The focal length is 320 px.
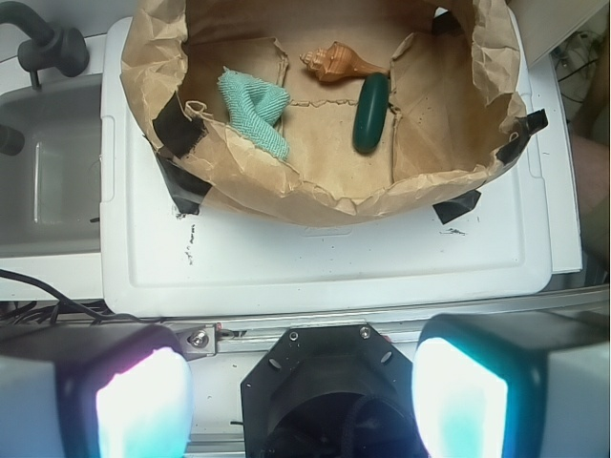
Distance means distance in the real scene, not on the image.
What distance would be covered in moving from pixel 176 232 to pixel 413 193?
0.207 meters

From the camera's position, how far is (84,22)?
28.7 cm

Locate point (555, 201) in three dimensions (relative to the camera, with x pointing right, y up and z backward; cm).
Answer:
(24.8, 3.0, -27.7)

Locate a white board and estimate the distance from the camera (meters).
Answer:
[325, 258], 0.277 meters

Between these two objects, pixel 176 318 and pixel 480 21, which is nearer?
pixel 480 21

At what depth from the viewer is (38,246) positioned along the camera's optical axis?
30.1cm

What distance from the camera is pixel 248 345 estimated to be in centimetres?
27.0

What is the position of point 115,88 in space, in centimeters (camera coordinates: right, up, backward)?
(-16.9, 14.0, -29.2)

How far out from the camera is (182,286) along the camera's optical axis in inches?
10.94

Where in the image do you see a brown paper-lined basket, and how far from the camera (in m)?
(315, 196), 0.155 m

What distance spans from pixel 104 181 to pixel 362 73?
0.842ft

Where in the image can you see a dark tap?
(44, 43)

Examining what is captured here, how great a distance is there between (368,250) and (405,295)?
5.1 cm

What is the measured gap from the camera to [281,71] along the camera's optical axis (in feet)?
0.933

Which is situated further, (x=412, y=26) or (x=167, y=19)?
(x=412, y=26)

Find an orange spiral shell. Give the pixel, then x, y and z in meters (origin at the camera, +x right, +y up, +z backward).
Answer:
(338, 63), at (0.041, 0.146, -0.265)

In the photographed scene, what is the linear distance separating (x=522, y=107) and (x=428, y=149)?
10.8 cm

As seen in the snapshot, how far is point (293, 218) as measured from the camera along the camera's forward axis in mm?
179

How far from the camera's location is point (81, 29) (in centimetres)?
29.4

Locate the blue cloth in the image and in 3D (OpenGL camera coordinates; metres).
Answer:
[254,108], at (-0.027, 0.096, -0.238)

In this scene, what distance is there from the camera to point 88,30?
0.974ft

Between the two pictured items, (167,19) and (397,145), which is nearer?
(167,19)
